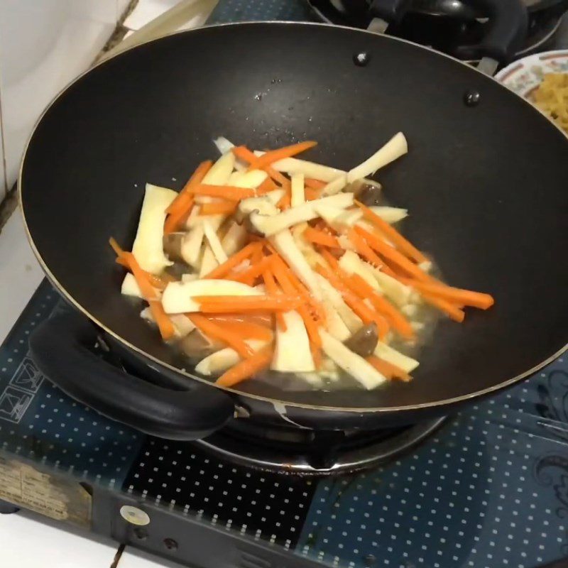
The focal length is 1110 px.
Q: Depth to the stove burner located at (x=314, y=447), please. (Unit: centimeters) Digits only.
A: 68
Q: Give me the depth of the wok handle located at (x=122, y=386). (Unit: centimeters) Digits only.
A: 56
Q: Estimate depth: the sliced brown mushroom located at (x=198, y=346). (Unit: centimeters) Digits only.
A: 69
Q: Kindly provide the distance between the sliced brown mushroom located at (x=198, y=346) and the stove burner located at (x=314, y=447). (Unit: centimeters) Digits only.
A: 10
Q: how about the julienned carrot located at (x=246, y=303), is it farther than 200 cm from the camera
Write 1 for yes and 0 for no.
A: 0
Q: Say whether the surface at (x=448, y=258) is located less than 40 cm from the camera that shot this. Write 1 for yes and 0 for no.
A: 0
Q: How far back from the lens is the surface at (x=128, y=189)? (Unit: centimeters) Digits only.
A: 74
